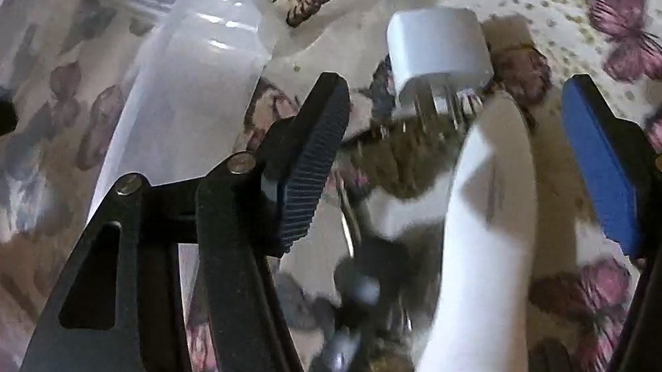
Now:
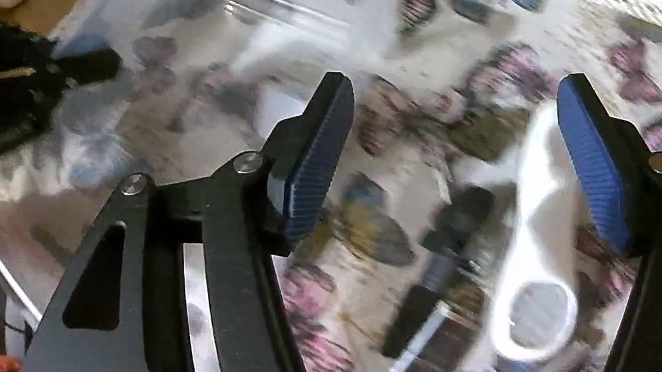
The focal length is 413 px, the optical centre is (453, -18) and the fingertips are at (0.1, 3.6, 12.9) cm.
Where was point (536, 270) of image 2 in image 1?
[458, 367]
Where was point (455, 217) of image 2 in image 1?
[359, 281]
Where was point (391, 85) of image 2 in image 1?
[281, 92]
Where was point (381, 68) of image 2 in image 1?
[271, 70]
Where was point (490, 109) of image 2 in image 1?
[411, 115]
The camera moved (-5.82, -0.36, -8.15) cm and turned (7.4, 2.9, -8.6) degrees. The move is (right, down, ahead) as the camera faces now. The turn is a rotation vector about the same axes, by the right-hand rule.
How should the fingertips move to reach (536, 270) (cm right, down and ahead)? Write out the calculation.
Match in image 1: (458, 367)
Lens distortion: too large to triangulate
Depth ≈ 15.0 cm
Right of the camera ≈ 3.7 cm
Down from the camera ≈ 13.0 cm
Offset = (right, down, depth) − fingertips = (3.7, 13.0, 15.0) − (0.1, 3.6, 12.9) = (3.6, 9.4, 2.1) cm
Would the fingertips close on that exact spot? no
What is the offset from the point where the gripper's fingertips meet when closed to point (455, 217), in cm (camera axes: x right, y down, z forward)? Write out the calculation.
Match in image 1: (359, 281)
Lens distortion: too large to triangulate
Depth ≈ 18.4 cm
Right of the camera ≈ 0.1 cm
Down from the camera ≈ 11.9 cm
Offset = (right, down, depth) − fingertips = (0.1, 11.9, 18.4) − (0.1, 3.6, 12.9) = (0.0, 8.3, 5.5) cm
Would the fingertips close on that exact spot? no
